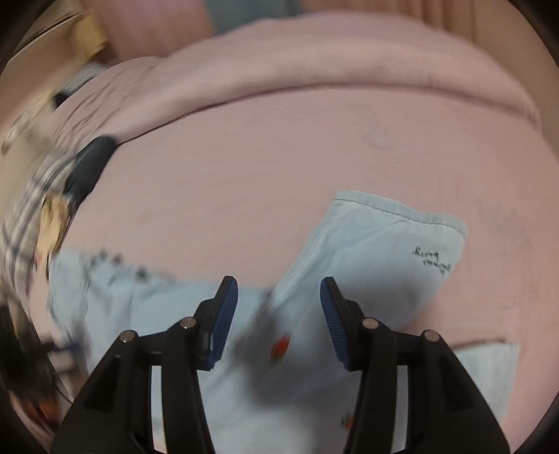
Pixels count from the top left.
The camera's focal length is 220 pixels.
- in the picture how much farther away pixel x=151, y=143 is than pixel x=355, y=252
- Approx. 23.1 centimetres
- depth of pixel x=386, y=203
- Approx. 17.9 centimetres
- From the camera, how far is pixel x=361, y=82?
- Approx. 26.8 centimetres
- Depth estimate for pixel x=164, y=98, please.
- Approx. 37.6 centimetres
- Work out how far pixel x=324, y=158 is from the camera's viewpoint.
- Approx. 24.4 centimetres
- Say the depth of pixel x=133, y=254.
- Approx. 23.5 centimetres
